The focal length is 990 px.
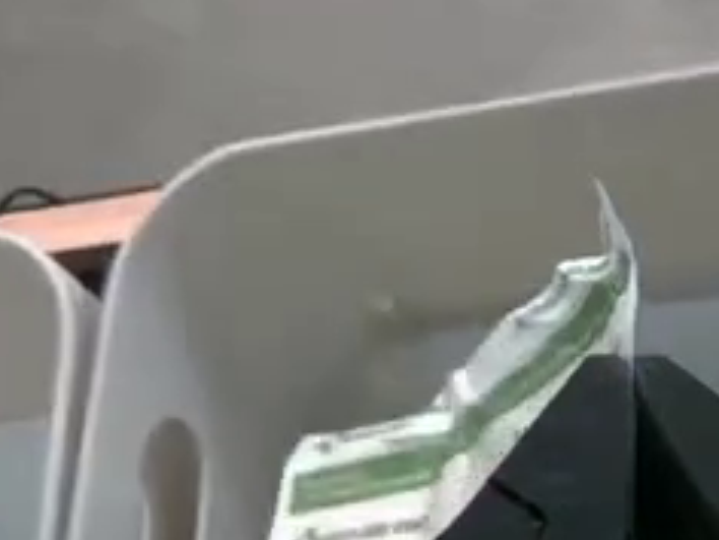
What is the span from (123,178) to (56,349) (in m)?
1.319

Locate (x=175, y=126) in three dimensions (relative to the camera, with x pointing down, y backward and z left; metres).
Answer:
(-0.204, -1.457, 0.251)

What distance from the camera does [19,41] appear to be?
5.340 ft

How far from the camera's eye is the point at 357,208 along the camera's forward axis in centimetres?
17.9

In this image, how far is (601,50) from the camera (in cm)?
125.8

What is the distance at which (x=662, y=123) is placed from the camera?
15.4 cm

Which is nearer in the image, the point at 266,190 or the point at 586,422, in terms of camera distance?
the point at 586,422

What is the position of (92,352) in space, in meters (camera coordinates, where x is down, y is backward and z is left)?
(0.013, -0.170, 0.042)

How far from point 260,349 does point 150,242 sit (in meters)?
0.037

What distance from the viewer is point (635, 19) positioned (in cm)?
125.8

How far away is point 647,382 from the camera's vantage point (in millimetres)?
94

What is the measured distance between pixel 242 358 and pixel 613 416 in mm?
117

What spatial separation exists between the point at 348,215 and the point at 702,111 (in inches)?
2.56

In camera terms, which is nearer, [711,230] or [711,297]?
[711,230]

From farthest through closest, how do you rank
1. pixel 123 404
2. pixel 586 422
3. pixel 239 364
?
1. pixel 239 364
2. pixel 123 404
3. pixel 586 422

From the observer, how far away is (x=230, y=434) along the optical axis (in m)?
0.192

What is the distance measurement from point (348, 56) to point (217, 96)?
0.197m

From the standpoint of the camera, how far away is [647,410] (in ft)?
0.284

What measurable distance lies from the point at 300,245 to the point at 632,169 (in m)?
0.062

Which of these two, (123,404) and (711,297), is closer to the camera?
(123,404)

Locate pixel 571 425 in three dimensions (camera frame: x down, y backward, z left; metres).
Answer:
(0.013, -0.084, -0.018)

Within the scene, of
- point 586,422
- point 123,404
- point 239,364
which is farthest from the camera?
point 239,364

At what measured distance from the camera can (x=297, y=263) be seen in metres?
0.191
